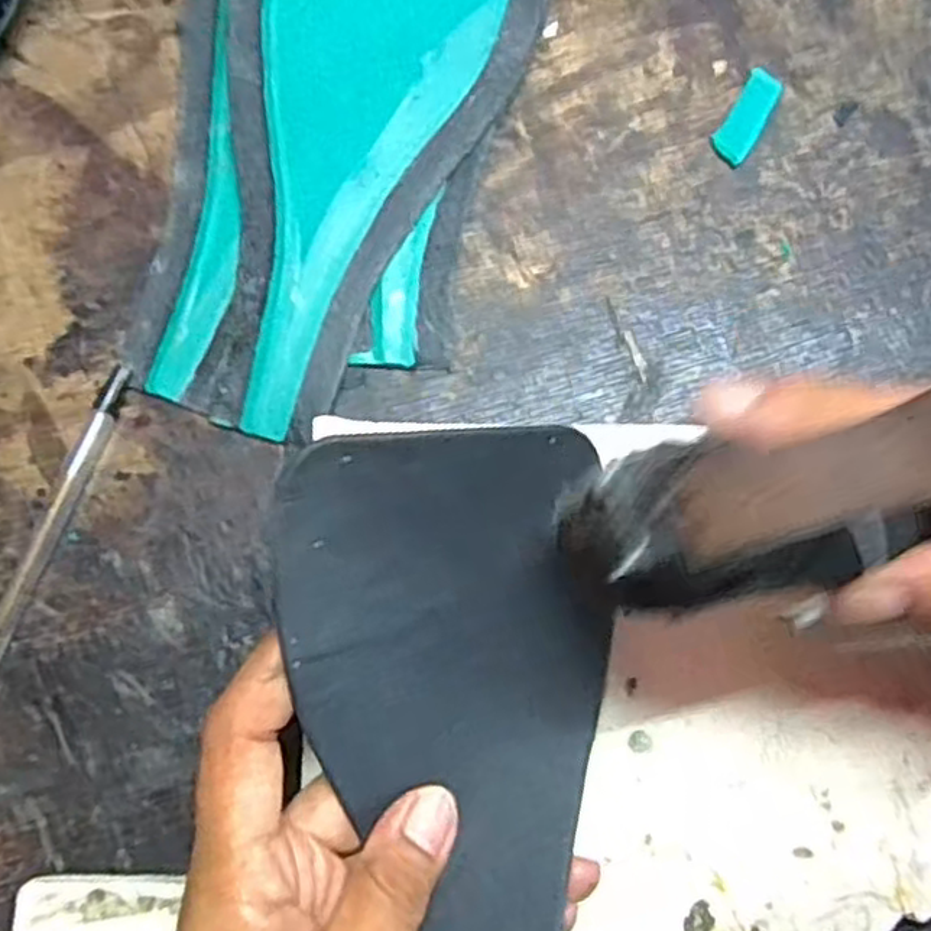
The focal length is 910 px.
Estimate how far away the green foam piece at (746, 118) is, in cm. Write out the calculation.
Edges: (773, 75), (722, 162)
True size: about 3.7 cm
Apparent size = sqrt((773 - 722)^2 + (162 - 75)^2) = 101 px
Depth = focal length * true size / apparent size = 910 * 3.7 / 101 = 33.3 cm
